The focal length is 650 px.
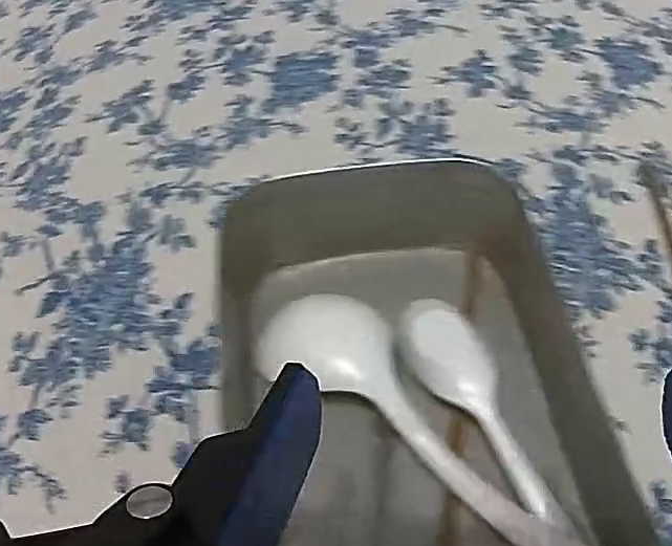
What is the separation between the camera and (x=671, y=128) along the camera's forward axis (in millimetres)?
357

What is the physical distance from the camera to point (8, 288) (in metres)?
0.310

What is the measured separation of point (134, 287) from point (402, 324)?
132 millimetres

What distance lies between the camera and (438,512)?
0.739ft

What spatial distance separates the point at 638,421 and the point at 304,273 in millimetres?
163

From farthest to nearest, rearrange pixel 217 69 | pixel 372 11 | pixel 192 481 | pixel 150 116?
pixel 372 11
pixel 217 69
pixel 150 116
pixel 192 481

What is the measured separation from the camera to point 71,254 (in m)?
0.324

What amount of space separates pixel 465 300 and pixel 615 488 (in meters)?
0.117

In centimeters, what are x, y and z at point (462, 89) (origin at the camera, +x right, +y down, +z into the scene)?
(7.8, -11.6, 39.2)

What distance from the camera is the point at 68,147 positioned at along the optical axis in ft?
1.250

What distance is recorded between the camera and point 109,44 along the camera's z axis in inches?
18.08

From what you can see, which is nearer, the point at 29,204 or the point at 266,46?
the point at 29,204

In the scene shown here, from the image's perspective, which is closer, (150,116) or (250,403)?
(250,403)

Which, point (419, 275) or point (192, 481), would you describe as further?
point (419, 275)

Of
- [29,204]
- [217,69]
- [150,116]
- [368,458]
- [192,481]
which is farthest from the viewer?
[217,69]

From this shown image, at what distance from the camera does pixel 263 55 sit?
43.2cm

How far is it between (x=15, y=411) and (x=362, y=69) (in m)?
0.295

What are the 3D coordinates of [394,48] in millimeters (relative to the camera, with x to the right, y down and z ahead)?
(37, -155, 427)

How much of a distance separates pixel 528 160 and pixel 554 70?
0.101m

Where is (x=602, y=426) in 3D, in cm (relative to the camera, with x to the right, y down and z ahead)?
(8.5, 5.2, 19.5)

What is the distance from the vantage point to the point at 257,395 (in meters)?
0.260

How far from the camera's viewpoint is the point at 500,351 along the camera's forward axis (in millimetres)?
267

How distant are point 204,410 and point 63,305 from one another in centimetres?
9.8
